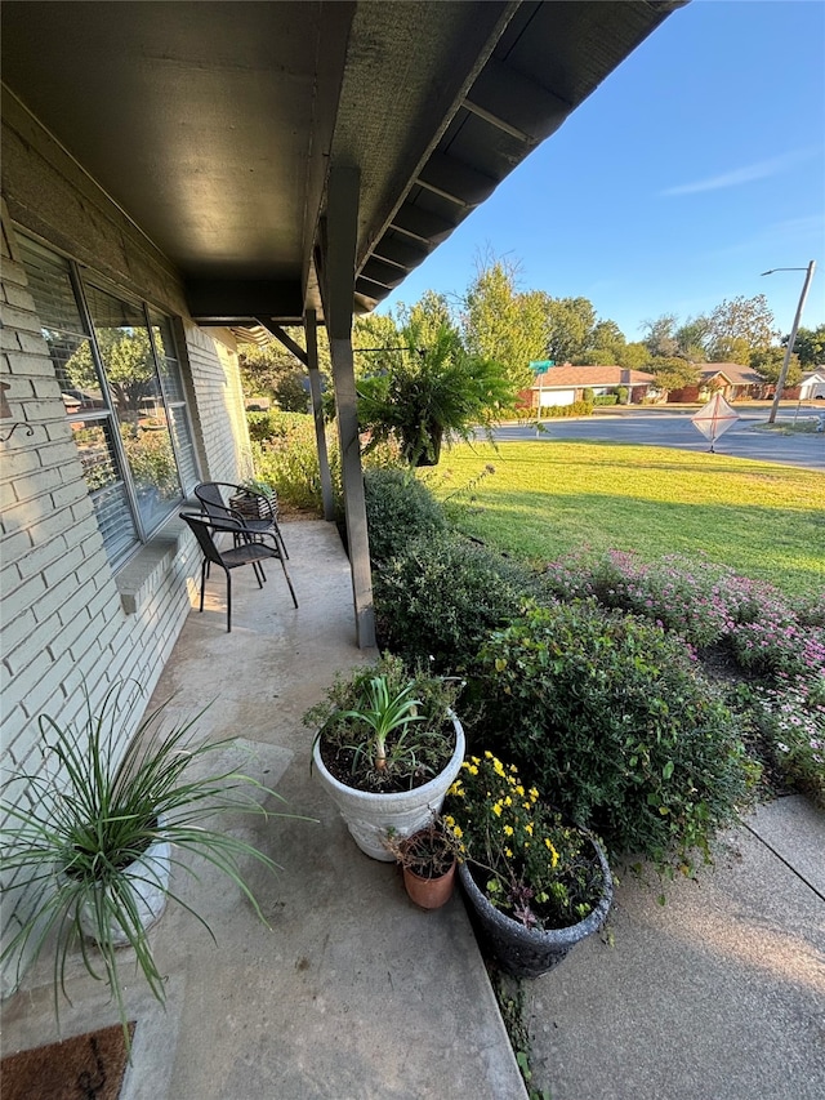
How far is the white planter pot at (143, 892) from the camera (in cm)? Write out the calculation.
Edge pixels: (82, 933), (171, 854)
Real size: about 36.8 cm
Apparent size = sqrt((171 - 82)^2 + (933 - 854)^2) = 119 px
Focal length: about 430 px
Depth = focal length * real size / apparent size = 430 * 36.8 / 119 = 133.0 cm
